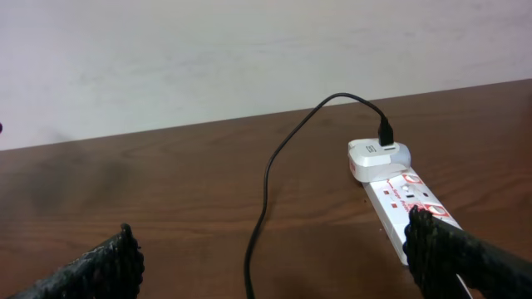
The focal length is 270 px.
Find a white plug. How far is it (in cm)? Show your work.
Pixel: (377, 162)
Opposite edges: (379, 144), (379, 180)
Size in the image = 180 − 144 = 36 px
True size ≈ 4.5 cm
Distance = focal length × true size / size in the image = 270 × 4.5 / 36 = 33.8 cm
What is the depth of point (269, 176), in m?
0.42
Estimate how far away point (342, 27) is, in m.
0.53
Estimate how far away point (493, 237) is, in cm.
27.1
